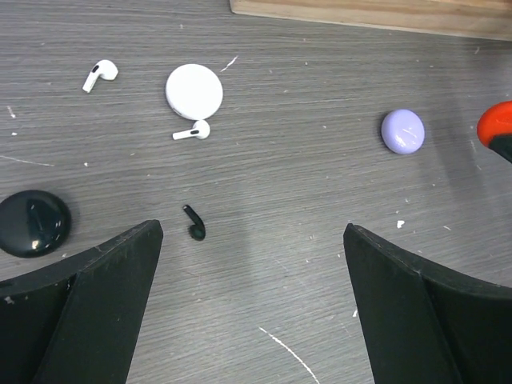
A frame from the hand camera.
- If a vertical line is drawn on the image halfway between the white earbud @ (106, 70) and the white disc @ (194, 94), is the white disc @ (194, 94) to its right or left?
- right
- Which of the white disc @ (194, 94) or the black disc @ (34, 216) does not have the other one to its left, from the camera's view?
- the black disc
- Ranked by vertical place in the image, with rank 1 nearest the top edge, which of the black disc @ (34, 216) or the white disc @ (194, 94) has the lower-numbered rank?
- the white disc
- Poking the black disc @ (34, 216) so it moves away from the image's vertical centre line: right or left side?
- right
